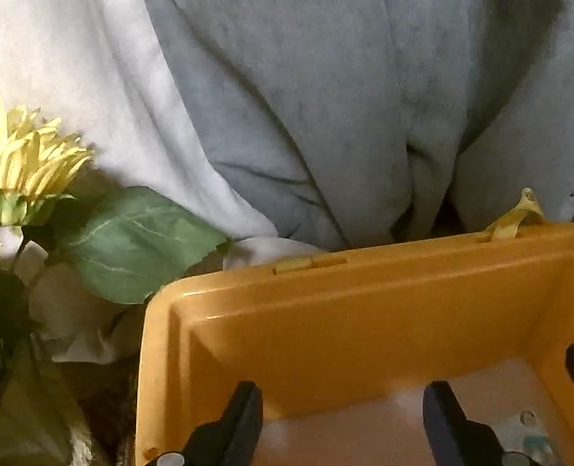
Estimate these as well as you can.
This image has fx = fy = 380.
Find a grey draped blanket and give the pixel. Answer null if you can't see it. (409,25)
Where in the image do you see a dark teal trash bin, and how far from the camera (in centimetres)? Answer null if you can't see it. null
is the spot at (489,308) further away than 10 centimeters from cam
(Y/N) Y
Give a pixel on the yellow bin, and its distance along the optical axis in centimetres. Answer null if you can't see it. (235,318), 20 centimeters
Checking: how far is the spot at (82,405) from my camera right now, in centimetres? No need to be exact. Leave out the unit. 28
